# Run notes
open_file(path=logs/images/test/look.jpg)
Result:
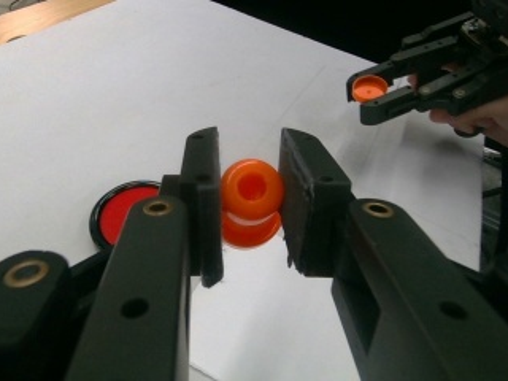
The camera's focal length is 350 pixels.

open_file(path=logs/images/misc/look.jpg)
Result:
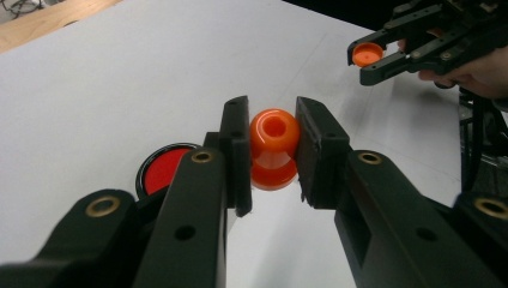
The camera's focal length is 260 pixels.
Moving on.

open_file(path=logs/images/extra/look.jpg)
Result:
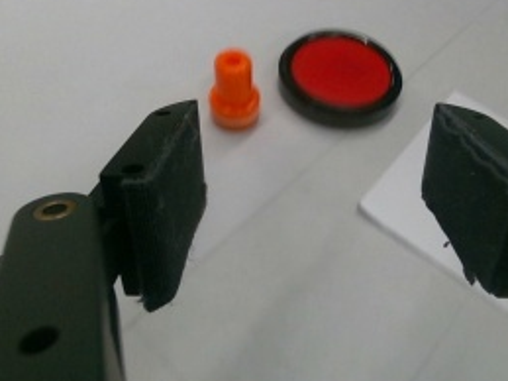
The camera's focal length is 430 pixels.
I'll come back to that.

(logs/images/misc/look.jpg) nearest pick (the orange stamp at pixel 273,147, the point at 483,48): the orange stamp at pixel 273,147
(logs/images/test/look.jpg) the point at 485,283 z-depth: 2.7 in
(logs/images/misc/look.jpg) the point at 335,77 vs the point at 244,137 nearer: the point at 244,137
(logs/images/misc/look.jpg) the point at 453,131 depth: 11.7 in
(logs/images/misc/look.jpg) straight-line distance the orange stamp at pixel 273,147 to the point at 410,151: 9.2 in
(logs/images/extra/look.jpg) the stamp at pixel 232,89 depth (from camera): 8.0 in
